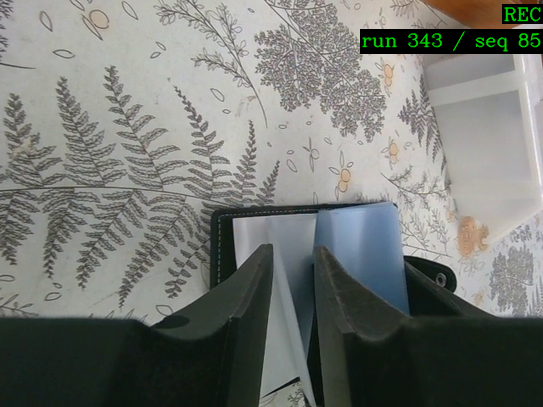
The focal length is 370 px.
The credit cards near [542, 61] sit 27.7 cm from the camera.
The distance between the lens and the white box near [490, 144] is 28.6 cm.
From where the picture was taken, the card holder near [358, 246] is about 22.3 cm away.
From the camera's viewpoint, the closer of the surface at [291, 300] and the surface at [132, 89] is the surface at [132, 89].
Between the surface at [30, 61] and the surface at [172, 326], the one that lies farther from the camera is the surface at [30, 61].
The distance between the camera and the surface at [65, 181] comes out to 14.9 cm.
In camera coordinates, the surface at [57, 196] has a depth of 14.8 cm.
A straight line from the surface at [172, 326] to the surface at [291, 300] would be 14.1 cm long.
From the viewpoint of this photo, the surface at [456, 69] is 28.1 cm away.
